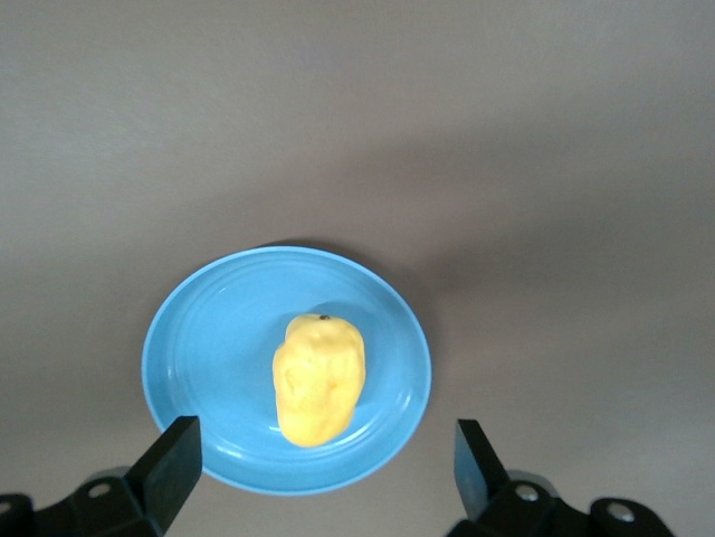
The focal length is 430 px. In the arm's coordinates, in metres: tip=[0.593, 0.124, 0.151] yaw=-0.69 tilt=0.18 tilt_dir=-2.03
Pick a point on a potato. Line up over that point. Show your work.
Potato: at (321, 378)
Spot straight below the gripper: (333, 300)
Error right in the picture ≈ -0.009 m
Error up in the picture ≈ -0.035 m
Picture right, in the arm's axes = (cos(yaw), sin(yaw)) = (cos(-0.69), sin(-0.69)) = (0.771, -0.637)
Picture up, in the arm's axes = (-sin(yaw), cos(yaw)) = (0.637, 0.771)
Move = error right * picture right + error up * picture up = -0.009 * (0.771, -0.637) + (-0.035) * (0.637, 0.771) = (-0.029, -0.021) m
Goal = tip + move = (0.593, 0.124) + (-0.029, -0.021) = (0.564, 0.103) m
Distance to move = sqrt((-0.029)^2 + (-0.021)^2) = 0.036 m
Lined up already (within 0.02 m)? 0.036 >= 0.02, so no
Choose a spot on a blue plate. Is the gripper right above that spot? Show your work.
Blue plate: at (191, 336)
Spot straight below the gripper: (333, 300)
Error right in the picture ≈ -0.100 m
Error up in the picture ≈ -0.024 m
Picture right, in the arm's axes = (cos(yaw), sin(yaw)) = (cos(-0.69), sin(-0.69)) = (0.771, -0.637)
Picture up, in the arm's axes = (-sin(yaw), cos(yaw)) = (0.637, 0.771)
Move = error right * picture right + error up * picture up = -0.100 * (0.771, -0.637) + (-0.024) * (0.637, 0.771) = (-0.092, 0.045) m
Goal = tip + move = (0.593, 0.124) + (-0.092, 0.045) = (0.501, 0.169) m
Distance to move = sqrt((-0.092)^2 + 0.045^2) = 0.102 m
Lined up (within 0.02 m)? 0.102 >= 0.02, so no
